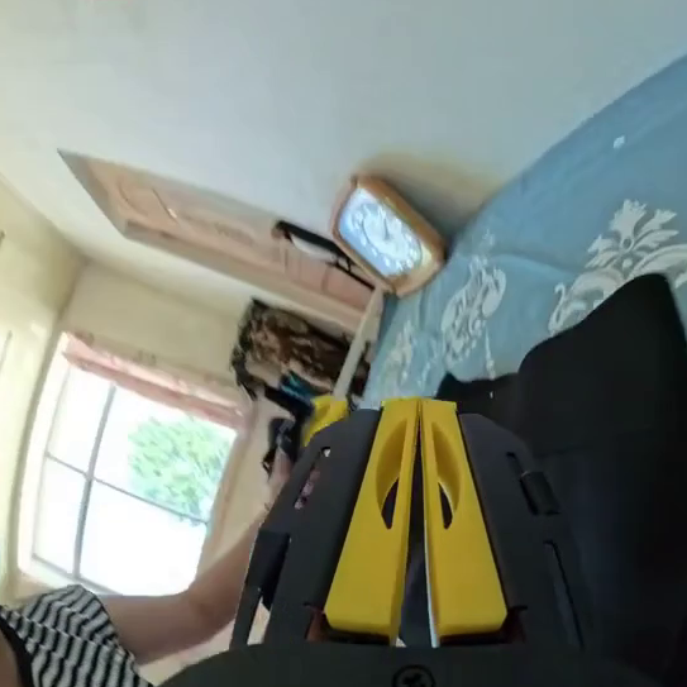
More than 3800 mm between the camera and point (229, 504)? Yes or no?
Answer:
No
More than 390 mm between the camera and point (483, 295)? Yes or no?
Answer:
Yes
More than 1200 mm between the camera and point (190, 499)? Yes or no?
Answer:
Yes
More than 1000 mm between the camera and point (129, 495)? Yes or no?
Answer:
Yes
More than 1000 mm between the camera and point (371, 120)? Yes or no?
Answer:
No
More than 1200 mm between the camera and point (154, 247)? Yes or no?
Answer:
Yes
